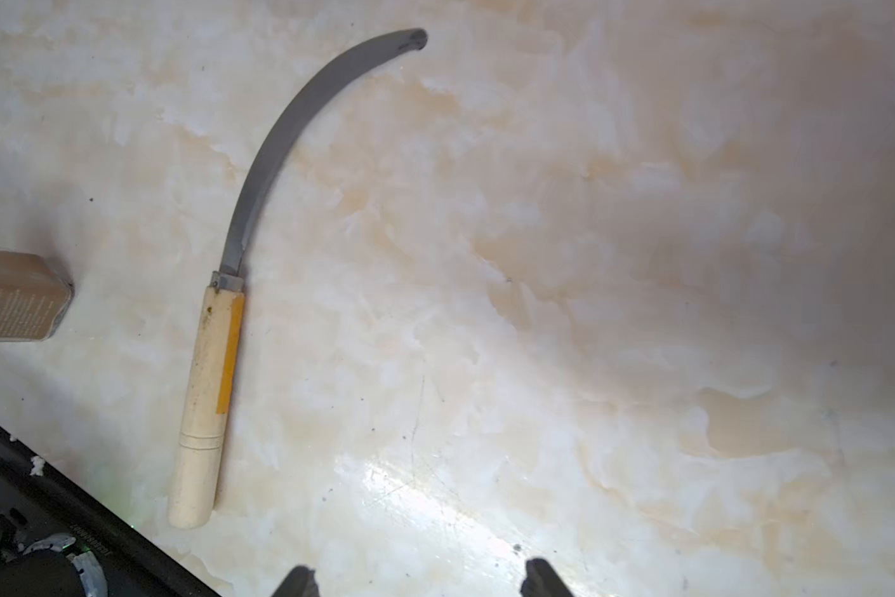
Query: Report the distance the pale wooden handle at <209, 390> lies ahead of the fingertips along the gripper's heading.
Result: About 13.7 cm.
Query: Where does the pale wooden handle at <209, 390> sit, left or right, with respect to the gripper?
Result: Left.
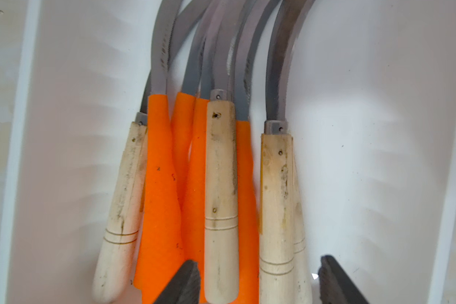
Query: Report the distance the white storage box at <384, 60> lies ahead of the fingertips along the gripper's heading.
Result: About 13.9 cm.
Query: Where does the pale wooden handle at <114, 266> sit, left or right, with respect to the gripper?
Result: Left.
